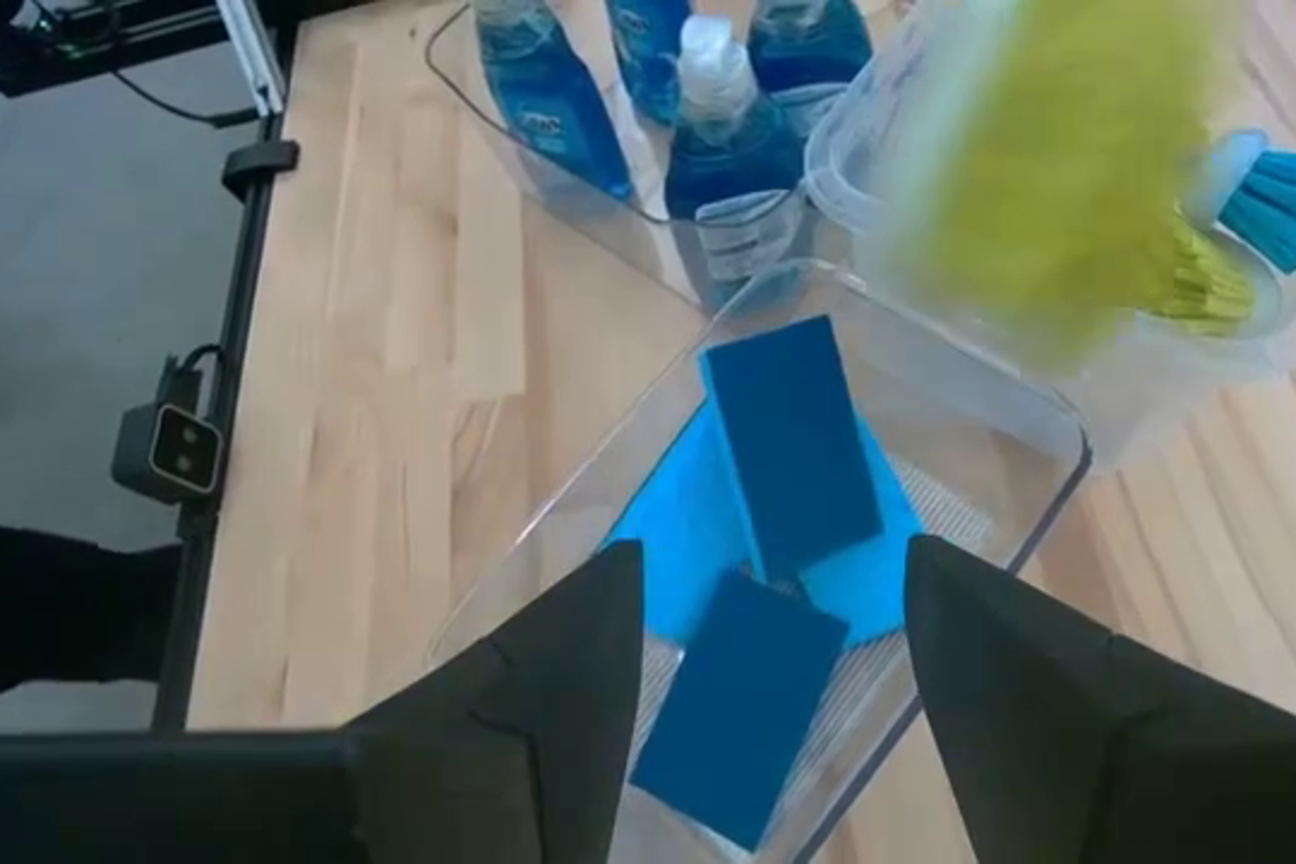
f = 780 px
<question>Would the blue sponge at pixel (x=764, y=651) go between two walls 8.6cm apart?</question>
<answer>yes</answer>
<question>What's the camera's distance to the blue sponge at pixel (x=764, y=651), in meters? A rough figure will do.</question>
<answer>0.35m</answer>
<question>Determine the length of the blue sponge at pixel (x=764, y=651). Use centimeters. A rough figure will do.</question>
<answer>10cm</answer>
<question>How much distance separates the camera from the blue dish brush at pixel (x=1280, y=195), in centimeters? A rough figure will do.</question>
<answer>24cm</answer>
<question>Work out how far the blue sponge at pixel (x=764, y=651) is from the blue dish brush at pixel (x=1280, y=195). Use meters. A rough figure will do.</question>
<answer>0.25m</answer>
